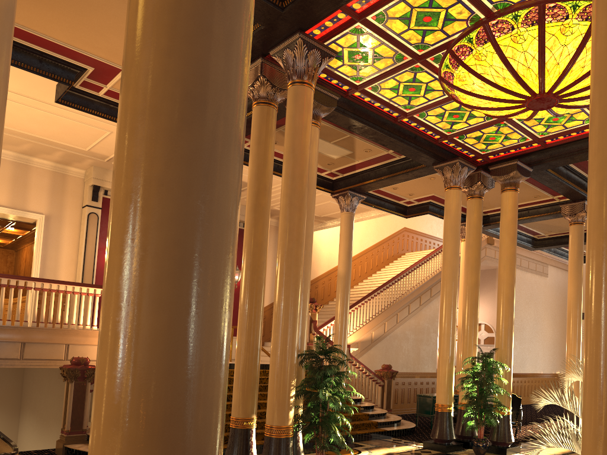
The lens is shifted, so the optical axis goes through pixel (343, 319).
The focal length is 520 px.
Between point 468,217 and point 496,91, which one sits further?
point 468,217

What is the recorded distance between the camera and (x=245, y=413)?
7045 millimetres

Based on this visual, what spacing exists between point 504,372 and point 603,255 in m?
6.92

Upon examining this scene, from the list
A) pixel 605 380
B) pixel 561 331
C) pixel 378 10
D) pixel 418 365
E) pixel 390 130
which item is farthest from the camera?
pixel 561 331

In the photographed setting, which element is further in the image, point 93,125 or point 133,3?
point 93,125

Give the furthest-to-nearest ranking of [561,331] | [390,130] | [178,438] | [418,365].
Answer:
[561,331] > [418,365] > [390,130] > [178,438]

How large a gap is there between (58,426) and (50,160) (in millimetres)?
6897

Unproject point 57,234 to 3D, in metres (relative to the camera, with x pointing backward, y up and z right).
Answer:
(-13.00, 2.13, -7.26)

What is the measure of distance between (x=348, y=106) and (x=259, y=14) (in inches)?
109

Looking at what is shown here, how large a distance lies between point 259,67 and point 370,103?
7.96 feet

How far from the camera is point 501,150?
1061 cm

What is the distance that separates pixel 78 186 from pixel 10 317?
5.61 m

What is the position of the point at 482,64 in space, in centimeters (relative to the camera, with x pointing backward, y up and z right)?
(-699, 346, 183)

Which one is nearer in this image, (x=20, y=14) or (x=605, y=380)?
(x=605, y=380)

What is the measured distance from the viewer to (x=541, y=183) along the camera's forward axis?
12634 mm

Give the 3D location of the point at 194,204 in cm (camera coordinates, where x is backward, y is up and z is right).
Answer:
(-133, 30, -39)

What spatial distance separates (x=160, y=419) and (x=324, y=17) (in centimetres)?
630

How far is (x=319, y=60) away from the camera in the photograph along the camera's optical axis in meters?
6.81

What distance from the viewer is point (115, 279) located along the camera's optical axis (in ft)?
4.33

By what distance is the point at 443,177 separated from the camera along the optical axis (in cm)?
1078

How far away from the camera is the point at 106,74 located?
8.35 meters

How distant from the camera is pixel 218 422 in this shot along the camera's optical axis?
55.3 inches

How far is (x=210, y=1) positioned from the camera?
54.0 inches
